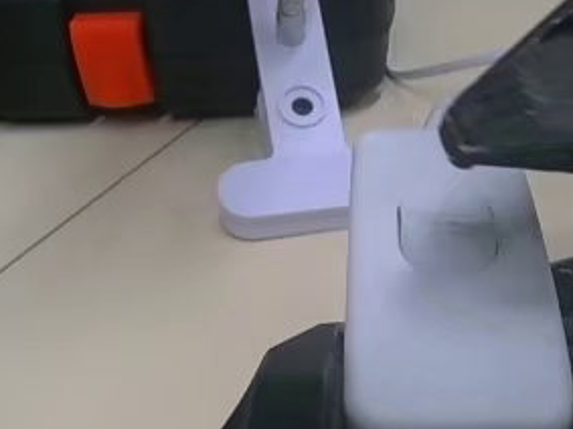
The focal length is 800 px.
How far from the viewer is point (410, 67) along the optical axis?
1.395ft

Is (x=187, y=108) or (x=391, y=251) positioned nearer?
(x=391, y=251)

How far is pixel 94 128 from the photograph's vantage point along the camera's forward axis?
0.39m

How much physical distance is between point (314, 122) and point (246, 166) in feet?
0.10

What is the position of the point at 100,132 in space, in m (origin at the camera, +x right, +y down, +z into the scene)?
(-0.086, -0.038, 0.388)

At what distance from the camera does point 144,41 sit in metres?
0.36

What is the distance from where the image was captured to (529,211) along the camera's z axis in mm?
94

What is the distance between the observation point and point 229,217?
30.0cm

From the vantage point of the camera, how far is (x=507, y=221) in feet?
0.30

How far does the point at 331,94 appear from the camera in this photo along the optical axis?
315mm

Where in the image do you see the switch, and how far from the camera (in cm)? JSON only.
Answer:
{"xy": [446, 316], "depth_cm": 8.3}

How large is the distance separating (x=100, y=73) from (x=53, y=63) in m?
0.02

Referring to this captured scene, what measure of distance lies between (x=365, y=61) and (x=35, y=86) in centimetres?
15.0

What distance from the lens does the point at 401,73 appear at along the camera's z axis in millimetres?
410

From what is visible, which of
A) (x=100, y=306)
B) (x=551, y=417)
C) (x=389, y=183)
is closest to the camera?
(x=551, y=417)

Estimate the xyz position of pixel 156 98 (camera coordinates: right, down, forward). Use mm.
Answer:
(-58, -53, 380)

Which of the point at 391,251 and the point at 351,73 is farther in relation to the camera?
the point at 351,73

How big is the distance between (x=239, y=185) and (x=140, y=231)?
0.04 meters
